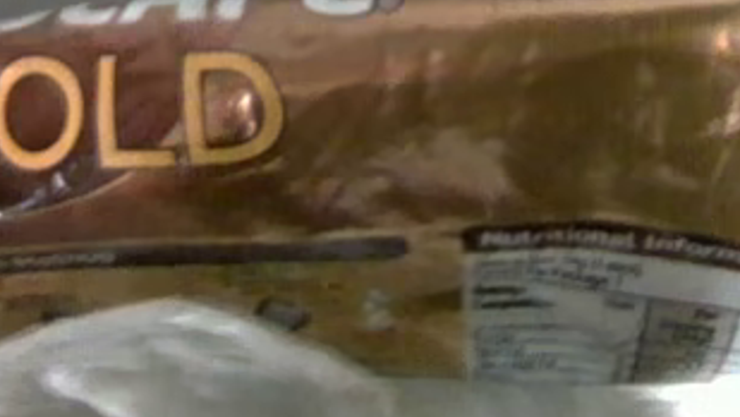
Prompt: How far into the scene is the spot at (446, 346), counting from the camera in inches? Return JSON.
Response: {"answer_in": 2.8}

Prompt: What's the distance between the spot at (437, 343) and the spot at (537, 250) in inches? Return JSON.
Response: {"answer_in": 0.6}

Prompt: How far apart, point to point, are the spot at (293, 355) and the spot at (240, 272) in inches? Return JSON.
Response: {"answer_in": 0.5}

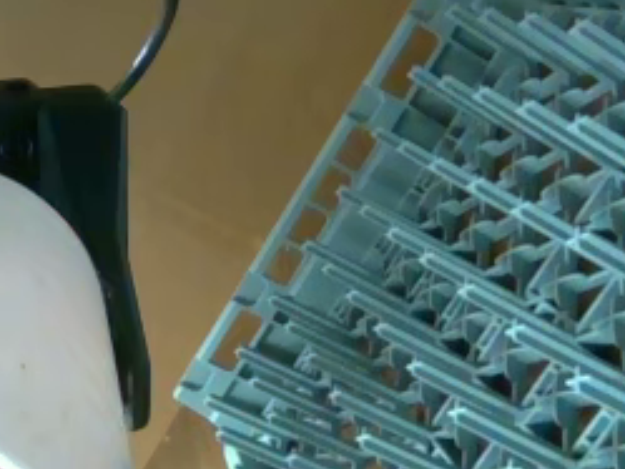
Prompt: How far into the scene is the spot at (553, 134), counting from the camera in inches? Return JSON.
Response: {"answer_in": 21.7}

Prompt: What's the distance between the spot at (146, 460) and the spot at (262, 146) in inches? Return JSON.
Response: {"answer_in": 16.3}

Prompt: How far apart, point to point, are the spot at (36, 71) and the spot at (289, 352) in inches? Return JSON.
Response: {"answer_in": 15.3}

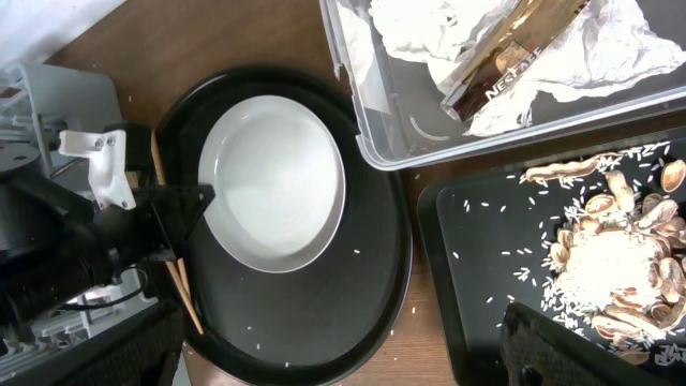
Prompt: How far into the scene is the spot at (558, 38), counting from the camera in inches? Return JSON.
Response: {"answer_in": 9.9}

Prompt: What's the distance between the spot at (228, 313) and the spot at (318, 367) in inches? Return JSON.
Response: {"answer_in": 5.2}

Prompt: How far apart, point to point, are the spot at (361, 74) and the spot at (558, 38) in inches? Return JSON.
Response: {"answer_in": 5.8}

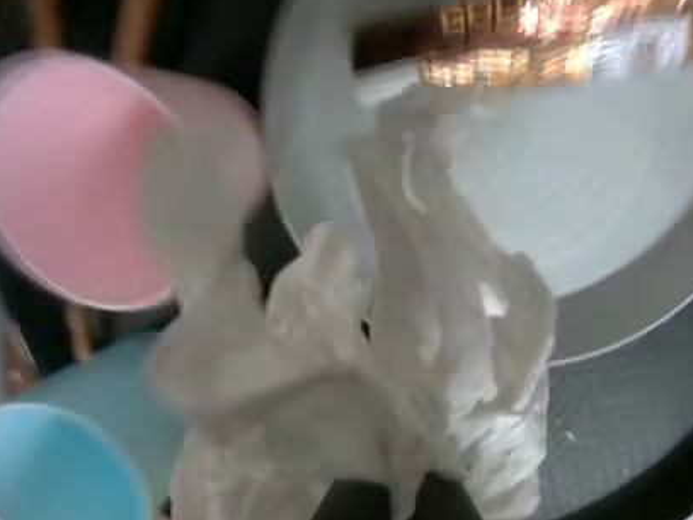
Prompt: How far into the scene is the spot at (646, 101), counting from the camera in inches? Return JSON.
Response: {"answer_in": 7.9}

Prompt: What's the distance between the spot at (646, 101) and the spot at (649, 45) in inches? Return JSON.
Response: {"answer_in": 1.5}

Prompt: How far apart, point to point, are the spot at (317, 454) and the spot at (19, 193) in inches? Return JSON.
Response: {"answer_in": 5.7}

